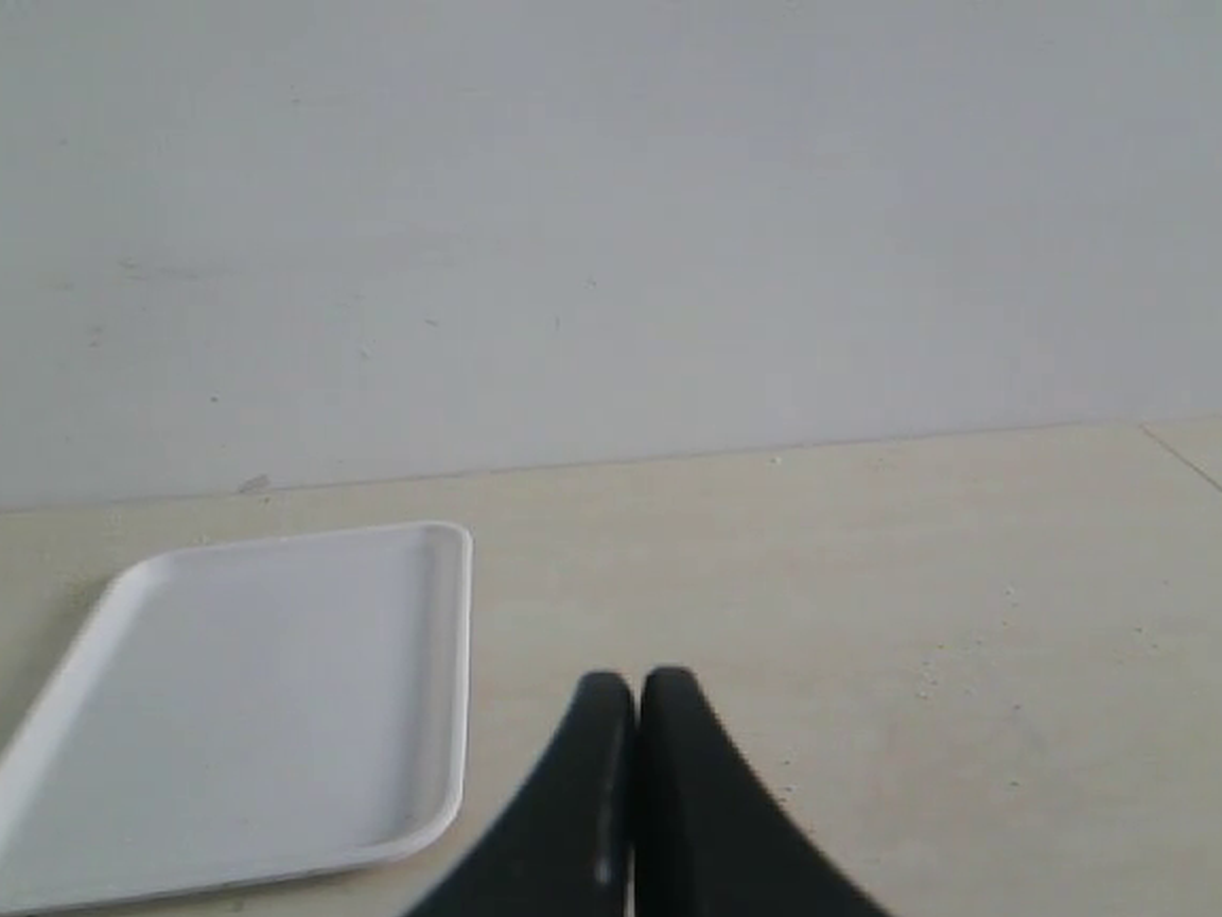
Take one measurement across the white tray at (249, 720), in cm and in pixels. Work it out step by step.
True span ~ 19.3 cm
Opposite edges: (14, 742), (465, 687)
Span in pixels = sqrt((465 - 14)**2 + (742 - 687)**2) = 454 px
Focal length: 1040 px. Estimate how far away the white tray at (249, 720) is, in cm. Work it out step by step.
Distance = focal length * true span / span in pixels = 1040 * 19.3 / 454 = 44.2 cm
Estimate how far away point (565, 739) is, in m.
0.098
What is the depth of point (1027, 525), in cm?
58.4
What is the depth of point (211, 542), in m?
0.629
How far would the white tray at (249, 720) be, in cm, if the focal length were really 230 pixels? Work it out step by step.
Distance = focal length * true span / span in pixels = 230 * 19.3 / 454 = 9.8 cm
